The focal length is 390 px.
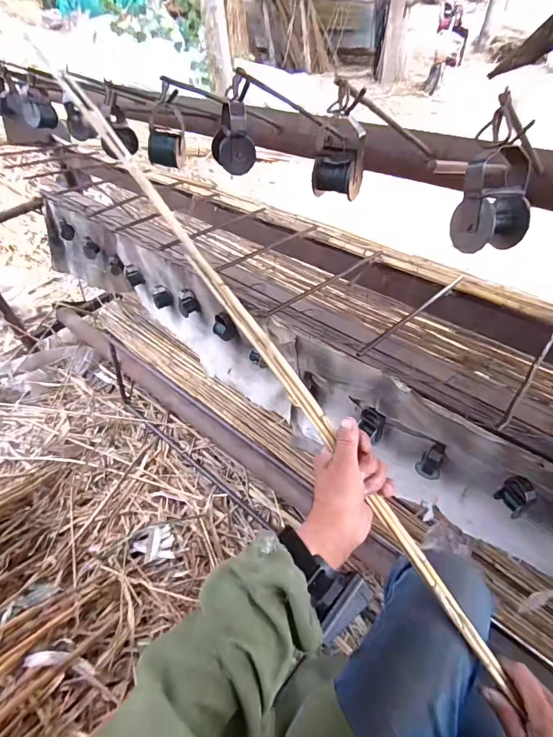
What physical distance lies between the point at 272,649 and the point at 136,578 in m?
0.878

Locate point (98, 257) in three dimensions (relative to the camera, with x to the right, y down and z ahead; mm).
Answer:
(-694, -435, 1514)

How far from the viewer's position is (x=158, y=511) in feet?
4.007

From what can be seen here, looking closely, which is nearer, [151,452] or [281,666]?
[281,666]

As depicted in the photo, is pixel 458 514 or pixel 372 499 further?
pixel 458 514

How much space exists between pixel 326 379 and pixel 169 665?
0.644 m

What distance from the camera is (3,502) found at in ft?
3.871

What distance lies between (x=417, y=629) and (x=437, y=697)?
0.183 ft

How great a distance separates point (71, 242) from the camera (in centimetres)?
159.0

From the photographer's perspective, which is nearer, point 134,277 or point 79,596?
point 79,596

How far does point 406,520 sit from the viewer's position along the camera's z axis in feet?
3.311

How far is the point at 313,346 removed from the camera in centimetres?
83.8

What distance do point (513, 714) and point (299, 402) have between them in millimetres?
359

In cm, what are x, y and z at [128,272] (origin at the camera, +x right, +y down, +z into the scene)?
(-51.5, -33.6, 135.6)

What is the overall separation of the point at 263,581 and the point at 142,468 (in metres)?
1.189

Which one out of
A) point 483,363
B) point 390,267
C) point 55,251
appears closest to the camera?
point 390,267

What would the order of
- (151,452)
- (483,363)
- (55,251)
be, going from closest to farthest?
(483,363), (151,452), (55,251)

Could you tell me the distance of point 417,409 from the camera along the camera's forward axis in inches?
28.30

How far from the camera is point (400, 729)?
37.4 cm

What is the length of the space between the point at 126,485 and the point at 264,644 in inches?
45.65

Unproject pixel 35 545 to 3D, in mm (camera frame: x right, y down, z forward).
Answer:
(-733, 538, 1182)

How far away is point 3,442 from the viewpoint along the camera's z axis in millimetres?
1541

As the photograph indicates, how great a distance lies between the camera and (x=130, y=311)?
188.4 cm
